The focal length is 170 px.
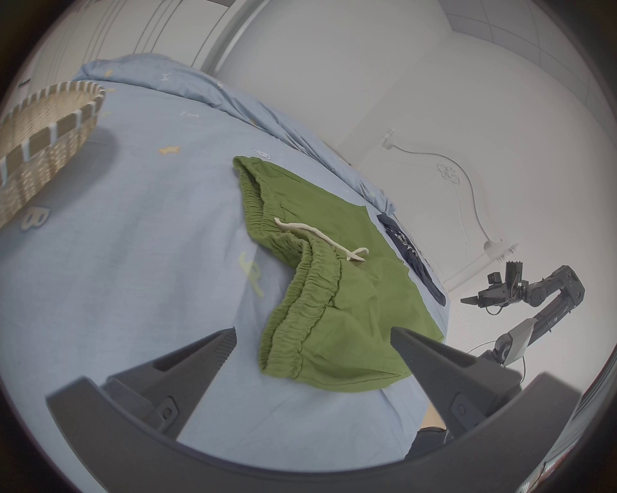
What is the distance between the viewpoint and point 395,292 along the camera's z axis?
13.15 inches

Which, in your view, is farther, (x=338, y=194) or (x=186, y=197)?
(x=338, y=194)

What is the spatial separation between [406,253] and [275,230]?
59.2 cm

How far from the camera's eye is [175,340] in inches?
3.36

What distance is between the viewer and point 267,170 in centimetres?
29.3

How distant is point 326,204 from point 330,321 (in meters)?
0.292

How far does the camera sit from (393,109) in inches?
50.78

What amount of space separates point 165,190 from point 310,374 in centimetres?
23.8

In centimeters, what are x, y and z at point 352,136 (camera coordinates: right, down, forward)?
(52.4, -129.6, 170.6)

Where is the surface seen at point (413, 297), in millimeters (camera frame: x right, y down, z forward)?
(289, 139, 398)

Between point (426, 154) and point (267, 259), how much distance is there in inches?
60.56

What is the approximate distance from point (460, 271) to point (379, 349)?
1212 millimetres

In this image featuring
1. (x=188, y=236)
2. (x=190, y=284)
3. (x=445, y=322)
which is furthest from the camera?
(x=445, y=322)

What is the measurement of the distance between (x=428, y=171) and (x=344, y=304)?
1.448m

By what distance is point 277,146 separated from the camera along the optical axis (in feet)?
1.705

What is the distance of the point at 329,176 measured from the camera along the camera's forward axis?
0.674 metres

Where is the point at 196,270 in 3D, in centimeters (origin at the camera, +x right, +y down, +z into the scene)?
(-9.5, 2.0, 12.6)

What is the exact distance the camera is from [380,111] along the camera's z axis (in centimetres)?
141.1

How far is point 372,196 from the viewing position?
2.782 feet

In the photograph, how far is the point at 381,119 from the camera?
1.399 metres

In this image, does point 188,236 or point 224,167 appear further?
point 224,167

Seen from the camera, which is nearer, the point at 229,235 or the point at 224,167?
the point at 229,235

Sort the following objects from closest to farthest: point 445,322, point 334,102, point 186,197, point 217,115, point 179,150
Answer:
point 186,197 → point 179,150 → point 217,115 → point 445,322 → point 334,102
